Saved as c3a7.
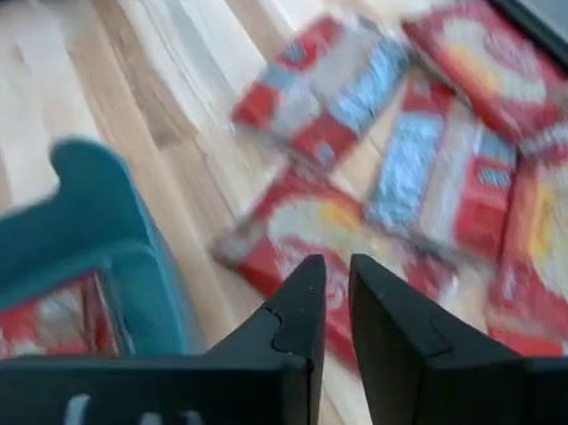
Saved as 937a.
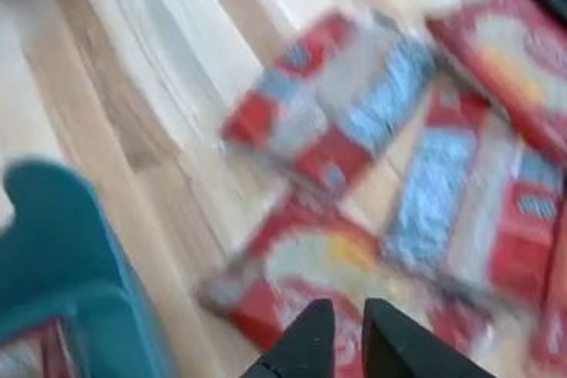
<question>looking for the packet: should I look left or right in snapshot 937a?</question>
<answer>Right</answer>
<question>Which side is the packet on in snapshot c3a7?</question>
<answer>Right</answer>
